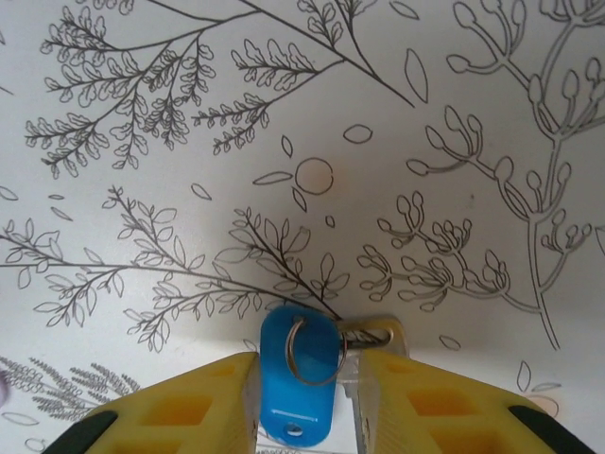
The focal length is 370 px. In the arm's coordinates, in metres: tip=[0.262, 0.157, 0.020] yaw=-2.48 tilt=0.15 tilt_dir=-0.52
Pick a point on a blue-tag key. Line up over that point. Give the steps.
Blue-tag key: pixel (285, 402)
Where the gripper would land: (310, 362)
Gap right in the image ≈ -0.007 m
Gap up in the image ≈ -0.014 m
Image right, in the arm's axes = (cos(yaw), sin(yaw)) = (cos(-2.48), sin(-2.48)) = (-0.789, -0.614)
Image up, in the arm's axes = (-sin(yaw), cos(yaw)) = (0.614, -0.789)
Move = gap right × image right + gap up × image up = -0.007 × (-0.789, -0.614) + (-0.014) × (0.614, -0.789) = (-0.003, 0.015) m
New position = tip + move = (0.262, 0.157) + (-0.003, 0.015) = (0.259, 0.172) m
Distance to move = √((-0.003)² + 0.015²) = 0.015 m
Already lined up (within 0.02 m)? 0.015 < 0.02, so yes
